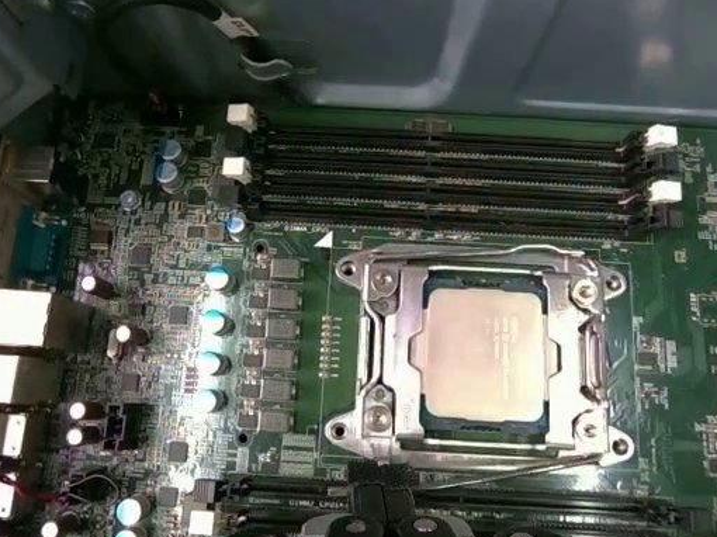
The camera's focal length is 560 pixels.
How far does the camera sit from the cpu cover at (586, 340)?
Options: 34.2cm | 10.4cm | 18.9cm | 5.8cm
18.9cm
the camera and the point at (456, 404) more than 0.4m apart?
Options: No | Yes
No
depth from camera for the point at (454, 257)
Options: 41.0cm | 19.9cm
19.9cm
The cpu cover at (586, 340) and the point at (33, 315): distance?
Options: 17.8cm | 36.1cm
17.8cm
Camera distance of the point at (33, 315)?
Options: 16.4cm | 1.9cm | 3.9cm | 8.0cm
16.4cm
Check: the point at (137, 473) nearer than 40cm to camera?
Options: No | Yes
Yes
